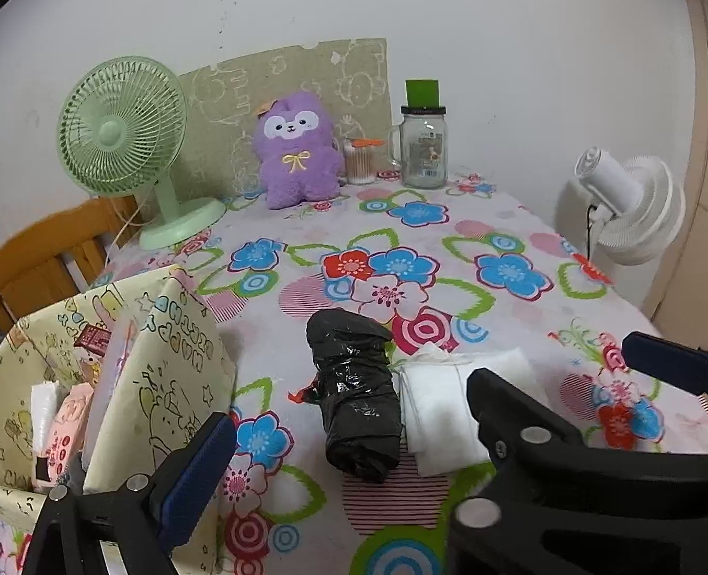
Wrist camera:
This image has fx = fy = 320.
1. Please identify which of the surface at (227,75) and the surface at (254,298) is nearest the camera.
surface at (254,298)
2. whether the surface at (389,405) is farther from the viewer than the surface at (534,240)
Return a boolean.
false
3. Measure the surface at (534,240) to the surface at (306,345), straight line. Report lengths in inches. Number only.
11.7
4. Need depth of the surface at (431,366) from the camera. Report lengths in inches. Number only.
7.2
